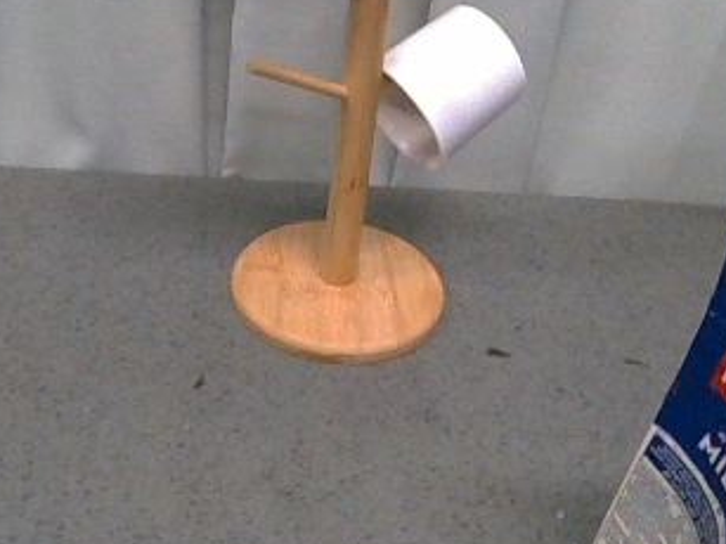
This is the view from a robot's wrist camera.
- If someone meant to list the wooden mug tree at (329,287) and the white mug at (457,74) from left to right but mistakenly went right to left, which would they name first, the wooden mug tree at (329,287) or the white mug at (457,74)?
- The white mug.
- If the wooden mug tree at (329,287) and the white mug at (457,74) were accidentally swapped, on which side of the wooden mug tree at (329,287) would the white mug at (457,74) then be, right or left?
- Left.
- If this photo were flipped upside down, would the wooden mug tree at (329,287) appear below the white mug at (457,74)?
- No.
